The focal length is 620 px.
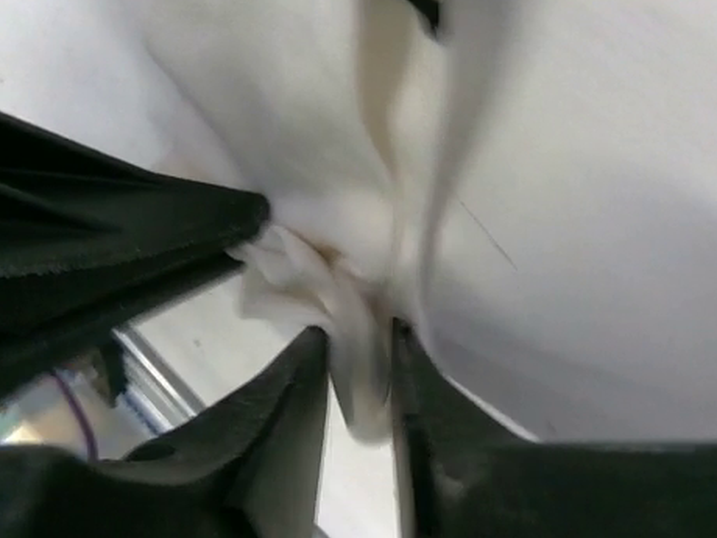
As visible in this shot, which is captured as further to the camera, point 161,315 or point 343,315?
point 161,315

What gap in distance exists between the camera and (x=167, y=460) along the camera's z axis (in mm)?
70

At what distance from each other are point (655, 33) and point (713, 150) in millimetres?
18

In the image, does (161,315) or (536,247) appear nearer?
(536,247)

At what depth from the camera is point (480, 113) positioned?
0.339 ft

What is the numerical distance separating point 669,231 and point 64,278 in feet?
0.355

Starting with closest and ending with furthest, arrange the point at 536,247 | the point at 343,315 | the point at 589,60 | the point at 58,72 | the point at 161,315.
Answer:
the point at 589,60 → the point at 536,247 → the point at 343,315 → the point at 58,72 → the point at 161,315

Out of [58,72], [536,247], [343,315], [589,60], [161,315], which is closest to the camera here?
[589,60]

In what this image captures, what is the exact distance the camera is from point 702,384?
3.90 inches

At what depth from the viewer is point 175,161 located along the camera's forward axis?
189mm

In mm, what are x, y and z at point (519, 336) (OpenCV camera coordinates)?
(33, 14, 123)

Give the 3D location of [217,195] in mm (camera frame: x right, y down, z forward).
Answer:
(-35, -18, 155)

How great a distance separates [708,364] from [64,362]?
0.124m

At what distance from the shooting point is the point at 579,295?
108 mm

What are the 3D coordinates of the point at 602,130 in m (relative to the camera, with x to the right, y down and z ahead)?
(0.037, -0.021, 0.090)

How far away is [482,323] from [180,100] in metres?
0.104

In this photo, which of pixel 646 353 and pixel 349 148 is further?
pixel 349 148

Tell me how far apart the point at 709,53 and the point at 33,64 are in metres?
0.231

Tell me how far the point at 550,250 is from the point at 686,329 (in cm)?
2.5

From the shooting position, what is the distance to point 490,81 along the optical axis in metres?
0.099

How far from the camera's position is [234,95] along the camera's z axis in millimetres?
149

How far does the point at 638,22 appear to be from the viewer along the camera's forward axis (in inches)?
3.11

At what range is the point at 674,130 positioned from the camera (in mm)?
82
